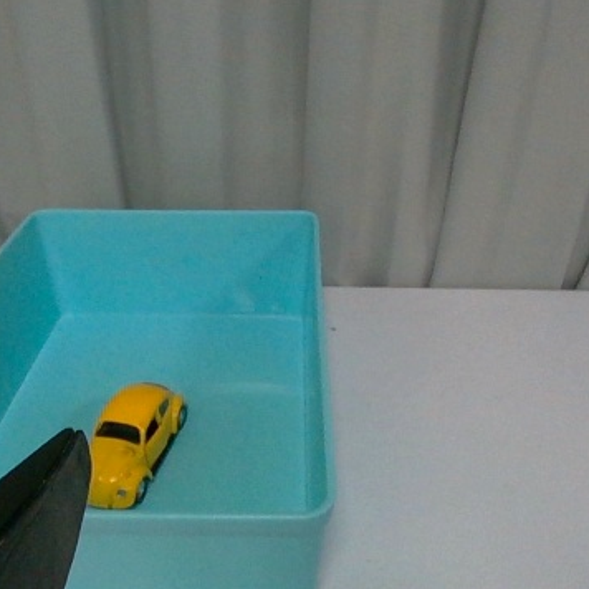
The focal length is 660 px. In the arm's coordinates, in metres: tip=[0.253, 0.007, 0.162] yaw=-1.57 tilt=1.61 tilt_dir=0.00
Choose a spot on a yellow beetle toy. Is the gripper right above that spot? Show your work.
Yellow beetle toy: pixel (134, 445)
Where the gripper would land: below the picture
Error right in the picture ~ -0.093 m
Error up in the picture ~ 0.223 m
Picture right, in the arm's axes = (cos(yaw), sin(yaw)) = (cos(-1.57), sin(-1.57)) = (0.001, -1.000)
Picture up, in the arm's axes = (-sin(yaw), cos(yaw)) = (1.000, 0.001)
Move = error right * picture right + error up * picture up = -0.093 * (0.001, -1.000) + 0.223 * (1.000, 0.001) = (0.223, 0.093) m
New position = tip + move = (0.253, 0.007) + (0.223, 0.093) = (0.476, 0.100) m
Length of the move = sqrt(0.223**2 + 0.093**2) = 0.242 m
Lined up (within 0.02 m)? 0.242 >= 0.02, so no
